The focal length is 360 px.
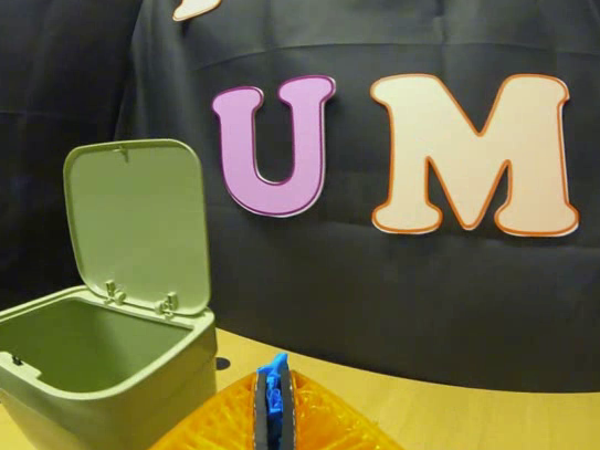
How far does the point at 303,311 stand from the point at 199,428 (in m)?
0.626

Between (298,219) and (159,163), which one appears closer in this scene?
(159,163)

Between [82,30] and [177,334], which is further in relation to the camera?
[82,30]

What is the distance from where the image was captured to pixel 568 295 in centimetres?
46.2

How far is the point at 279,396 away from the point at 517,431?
0.568 m

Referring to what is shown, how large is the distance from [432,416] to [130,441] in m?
0.494

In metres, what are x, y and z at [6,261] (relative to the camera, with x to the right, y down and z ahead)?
(-0.687, 0.107, 0.609)

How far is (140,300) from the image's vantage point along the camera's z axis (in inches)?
14.77

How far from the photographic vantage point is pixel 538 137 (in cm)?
46.9

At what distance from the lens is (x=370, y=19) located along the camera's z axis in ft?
1.864

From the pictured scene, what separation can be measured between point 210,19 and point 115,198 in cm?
67.5

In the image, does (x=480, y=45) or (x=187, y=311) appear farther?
(x=480, y=45)

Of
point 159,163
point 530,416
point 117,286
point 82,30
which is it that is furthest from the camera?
point 82,30

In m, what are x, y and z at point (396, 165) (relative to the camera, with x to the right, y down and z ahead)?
(0.168, -0.116, 0.584)

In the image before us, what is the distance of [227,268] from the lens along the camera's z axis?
772mm

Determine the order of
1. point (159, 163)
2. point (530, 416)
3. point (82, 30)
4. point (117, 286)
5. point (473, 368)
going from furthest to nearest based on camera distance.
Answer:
point (82, 30) > point (473, 368) > point (530, 416) > point (117, 286) > point (159, 163)

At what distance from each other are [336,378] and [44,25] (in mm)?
1162

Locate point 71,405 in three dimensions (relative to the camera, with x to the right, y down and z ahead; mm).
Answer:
(-154, 145, 174)

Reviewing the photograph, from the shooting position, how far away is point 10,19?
48.4 centimetres

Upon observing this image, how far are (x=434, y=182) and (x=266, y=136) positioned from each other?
0.344 m

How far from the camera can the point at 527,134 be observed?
477 mm

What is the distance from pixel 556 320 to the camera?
0.475 metres

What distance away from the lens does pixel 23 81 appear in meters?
0.573
